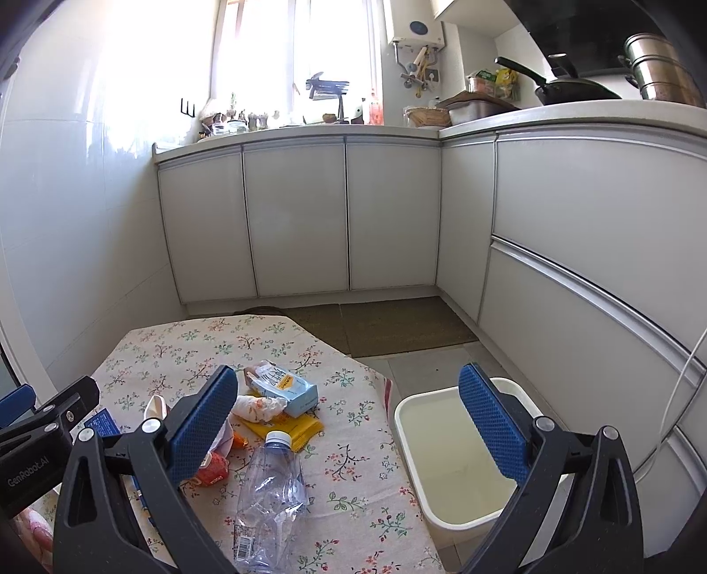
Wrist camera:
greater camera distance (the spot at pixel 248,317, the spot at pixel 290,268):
The spot at pixel 290,268
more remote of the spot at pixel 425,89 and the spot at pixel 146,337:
The spot at pixel 425,89
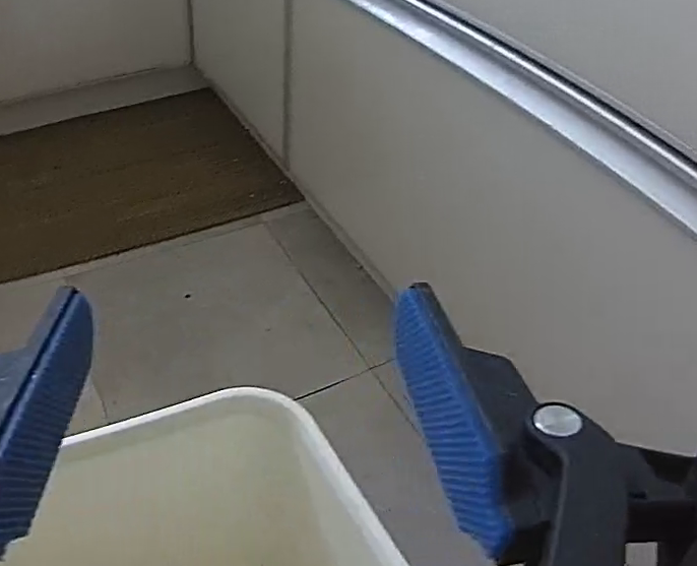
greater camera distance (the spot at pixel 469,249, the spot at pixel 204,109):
The spot at pixel 204,109
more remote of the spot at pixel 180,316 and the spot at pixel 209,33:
The spot at pixel 209,33
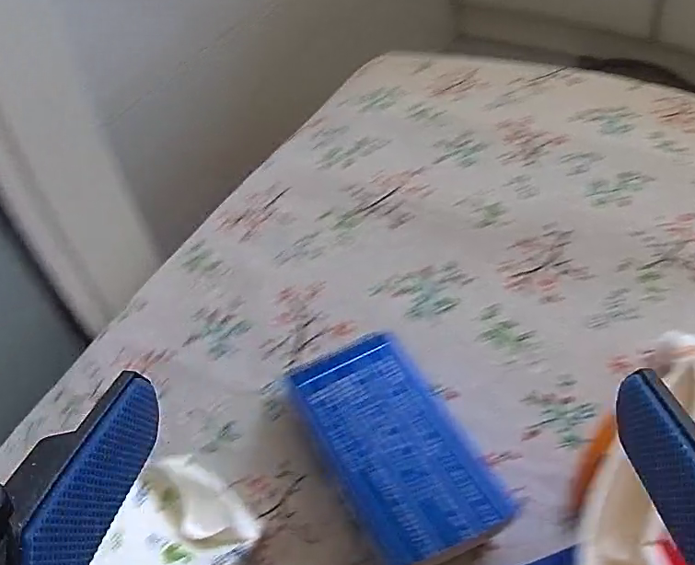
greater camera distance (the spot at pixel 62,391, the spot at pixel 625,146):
The spot at pixel 625,146
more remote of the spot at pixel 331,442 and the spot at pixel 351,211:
The spot at pixel 351,211
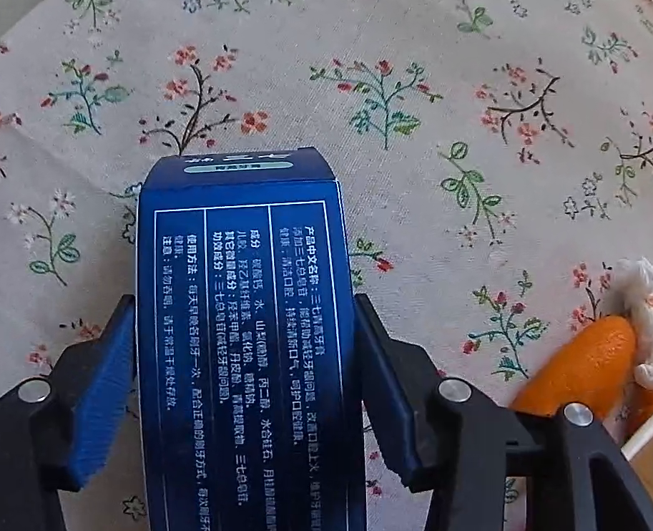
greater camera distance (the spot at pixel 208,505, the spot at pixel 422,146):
The spot at pixel 422,146
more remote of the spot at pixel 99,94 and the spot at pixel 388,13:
The spot at pixel 388,13
